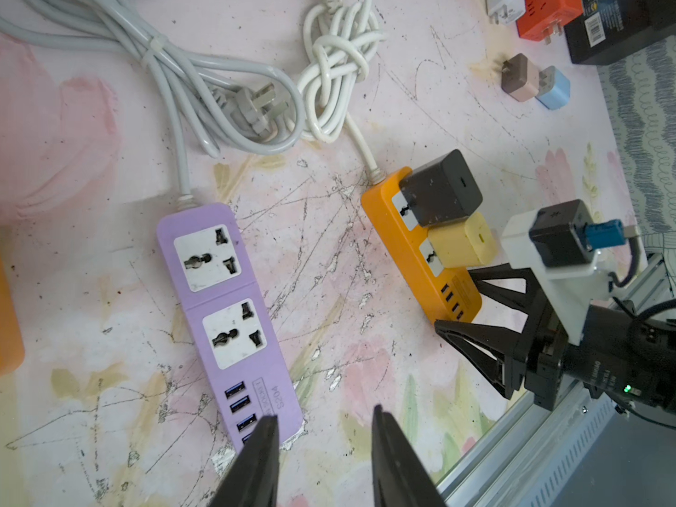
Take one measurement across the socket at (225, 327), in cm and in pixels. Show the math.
True span ≈ 4.8 cm
Edges: (194, 339), (267, 313)
Apparent span = √((267 - 194)² + (339 - 313)²) = 77 px
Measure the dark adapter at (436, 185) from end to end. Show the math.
True span ≈ 5.0 cm
Edges: (426, 165), (453, 220)
Apparent span = √((453 - 426)² + (220 - 165)²) = 61 px
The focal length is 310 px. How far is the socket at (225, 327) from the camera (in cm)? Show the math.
Depth = focal length × true span / apparent span = 310 × 4.8 / 77 = 19.3 cm
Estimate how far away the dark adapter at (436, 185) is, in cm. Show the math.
Depth = focal length × true span / apparent span = 310 × 5.0 / 61 = 25.4 cm
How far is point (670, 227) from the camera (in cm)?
62.0
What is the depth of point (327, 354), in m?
0.265
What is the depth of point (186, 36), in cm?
23.4
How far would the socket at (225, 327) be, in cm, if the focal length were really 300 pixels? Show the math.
Depth = focal length × true span / apparent span = 300 × 4.8 / 77 = 18.7 cm
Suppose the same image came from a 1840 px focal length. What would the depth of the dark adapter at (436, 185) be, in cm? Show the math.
Depth = focal length × true span / apparent span = 1840 × 5.0 / 61 = 150.8 cm
